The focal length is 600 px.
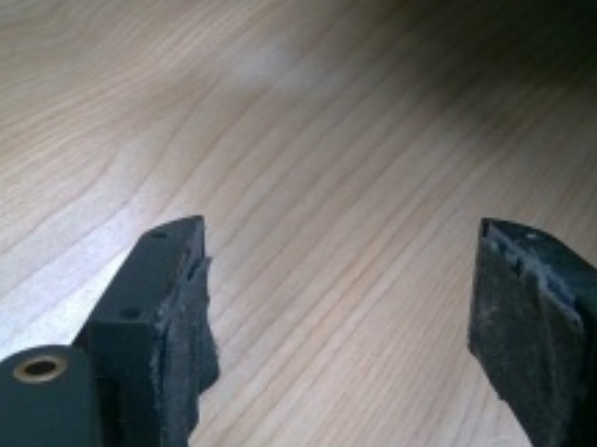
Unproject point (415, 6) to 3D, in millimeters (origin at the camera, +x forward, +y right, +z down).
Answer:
(222, 42, -78)

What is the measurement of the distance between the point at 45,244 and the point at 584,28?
8.57 inches

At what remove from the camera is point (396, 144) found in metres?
0.191

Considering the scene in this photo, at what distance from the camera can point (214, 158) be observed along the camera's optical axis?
171 millimetres

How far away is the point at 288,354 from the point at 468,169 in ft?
0.288

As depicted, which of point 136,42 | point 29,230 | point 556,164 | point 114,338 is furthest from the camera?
point 556,164

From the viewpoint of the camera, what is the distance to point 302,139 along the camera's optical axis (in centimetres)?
18.2

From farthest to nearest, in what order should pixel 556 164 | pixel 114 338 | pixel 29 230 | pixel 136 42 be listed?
pixel 556 164
pixel 136 42
pixel 29 230
pixel 114 338

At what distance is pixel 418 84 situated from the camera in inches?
8.10

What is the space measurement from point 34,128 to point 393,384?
0.384 ft

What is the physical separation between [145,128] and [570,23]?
0.576ft

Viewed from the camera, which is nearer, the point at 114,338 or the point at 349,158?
the point at 114,338

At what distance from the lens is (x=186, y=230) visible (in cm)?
10.1

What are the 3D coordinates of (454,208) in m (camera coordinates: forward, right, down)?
(0.187, 0.048, -0.004)

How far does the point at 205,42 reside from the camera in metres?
0.188

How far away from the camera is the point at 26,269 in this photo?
142 mm

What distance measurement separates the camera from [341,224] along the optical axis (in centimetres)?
17.3

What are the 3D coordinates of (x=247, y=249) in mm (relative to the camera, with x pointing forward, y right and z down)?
(161, -14, 7)

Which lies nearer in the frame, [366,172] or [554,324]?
[554,324]

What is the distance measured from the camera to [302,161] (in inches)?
7.03

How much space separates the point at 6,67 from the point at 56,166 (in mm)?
34

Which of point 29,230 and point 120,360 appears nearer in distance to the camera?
point 120,360

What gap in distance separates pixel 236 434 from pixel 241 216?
2.28 inches
